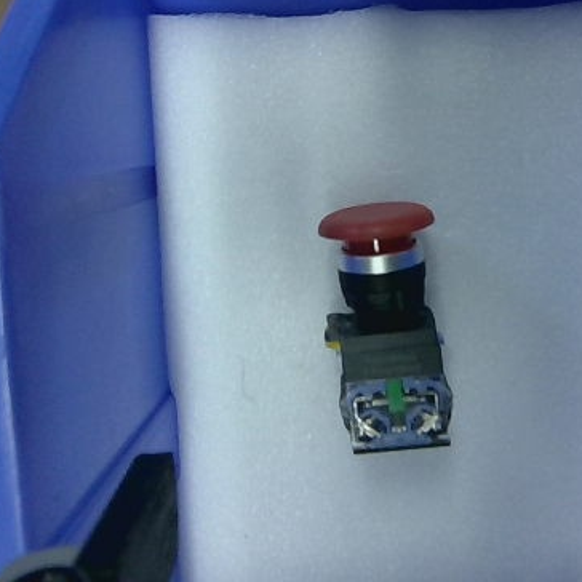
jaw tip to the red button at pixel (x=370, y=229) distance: 8.6 cm.
